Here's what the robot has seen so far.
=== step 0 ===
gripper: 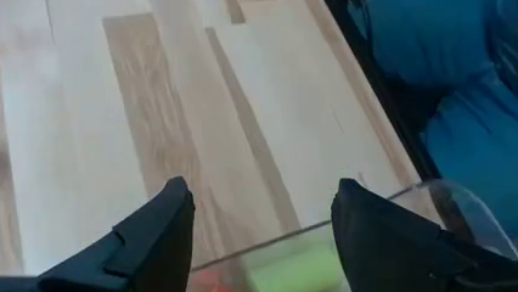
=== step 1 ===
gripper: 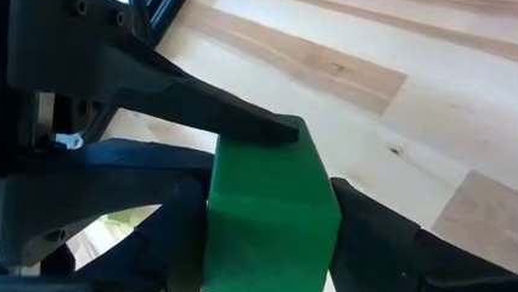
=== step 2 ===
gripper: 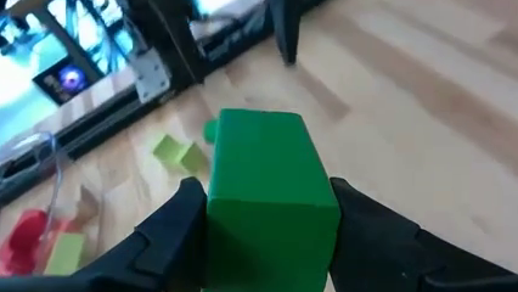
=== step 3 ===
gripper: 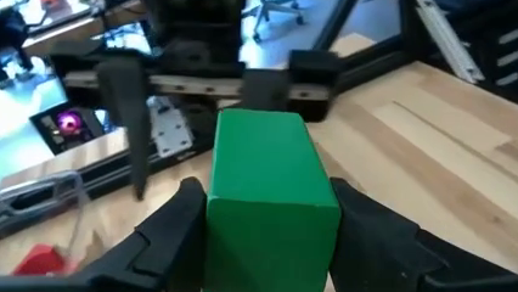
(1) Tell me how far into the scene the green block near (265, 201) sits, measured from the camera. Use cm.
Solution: Approximately 8.7 centimetres
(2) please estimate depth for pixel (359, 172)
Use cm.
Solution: Approximately 48.7 centimetres
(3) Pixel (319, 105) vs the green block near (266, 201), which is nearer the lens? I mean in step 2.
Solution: The green block near (266, 201)
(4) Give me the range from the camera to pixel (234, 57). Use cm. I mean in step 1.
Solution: Approximately 44.1 centimetres
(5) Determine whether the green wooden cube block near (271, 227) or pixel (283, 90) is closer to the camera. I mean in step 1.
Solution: The green wooden cube block near (271, 227)
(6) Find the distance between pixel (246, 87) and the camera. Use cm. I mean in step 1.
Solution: Approximately 41.4 centimetres
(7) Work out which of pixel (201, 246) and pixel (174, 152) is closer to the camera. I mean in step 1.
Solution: Pixel (201, 246)
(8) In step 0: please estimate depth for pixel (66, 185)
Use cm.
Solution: Approximately 27.1 centimetres
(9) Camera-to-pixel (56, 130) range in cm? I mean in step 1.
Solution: Approximately 12.9 centimetres
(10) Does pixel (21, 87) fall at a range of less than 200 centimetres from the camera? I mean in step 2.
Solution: Nope
